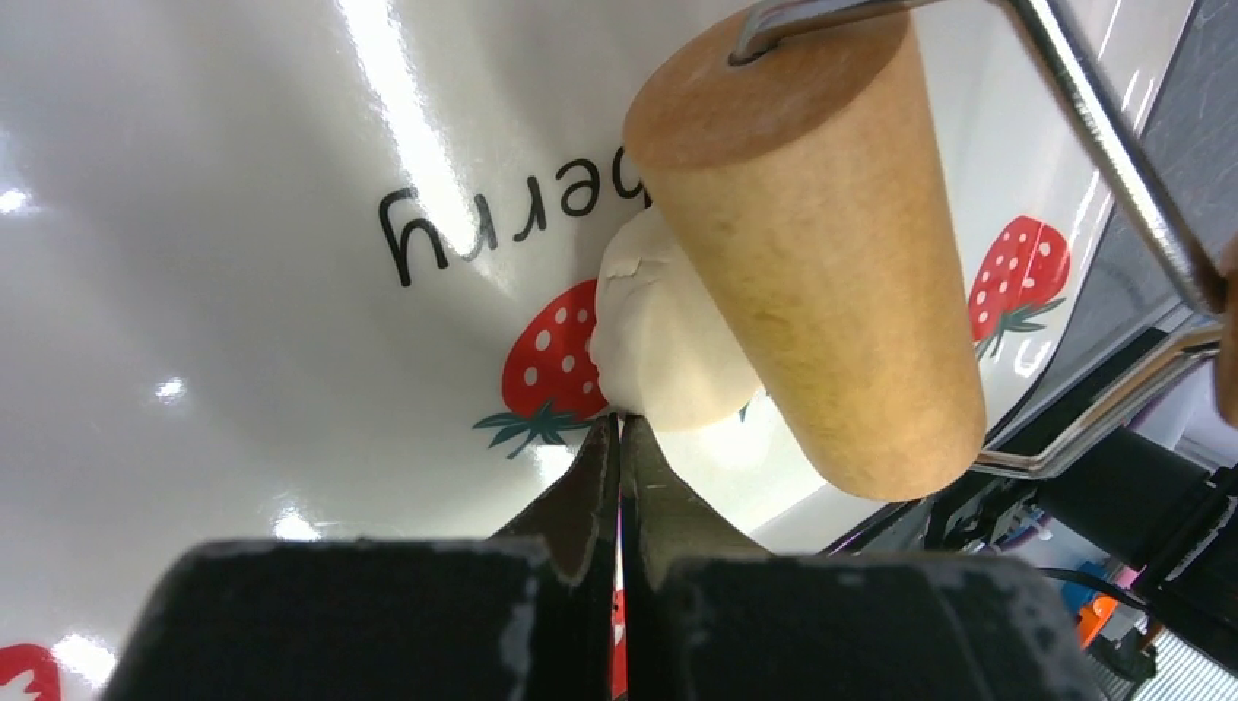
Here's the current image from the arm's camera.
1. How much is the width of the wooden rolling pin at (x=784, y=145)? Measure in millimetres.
~36 millimeters
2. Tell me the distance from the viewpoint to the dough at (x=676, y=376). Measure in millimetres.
~139 millimeters
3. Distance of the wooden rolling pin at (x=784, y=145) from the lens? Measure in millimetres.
~72 millimeters
